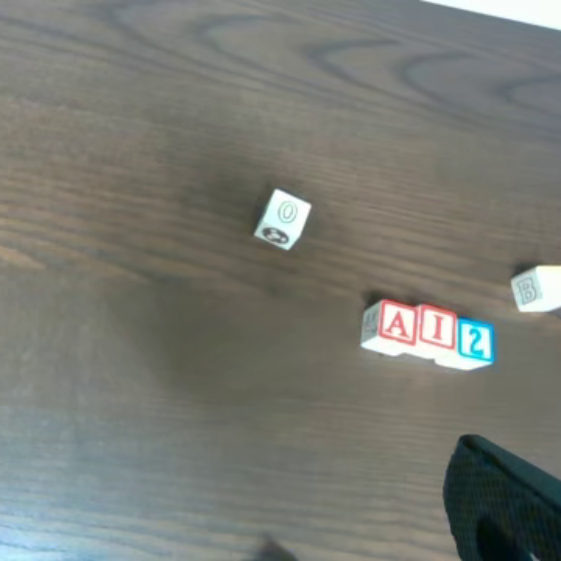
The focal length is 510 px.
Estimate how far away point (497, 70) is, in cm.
51.5
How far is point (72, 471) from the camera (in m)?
0.322
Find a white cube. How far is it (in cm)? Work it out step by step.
Position in the image: (544, 293)
Opposite edges: (536, 267), (550, 308)
Apparent size = sqrt((550 - 536)^2 + (308 - 267)^2) = 43 px
Real size: about 3.5 cm
Distance from the camera = focal length * real size / apparent size = 510 * 3.5 / 43 = 41.5 cm
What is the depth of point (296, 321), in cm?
38.3
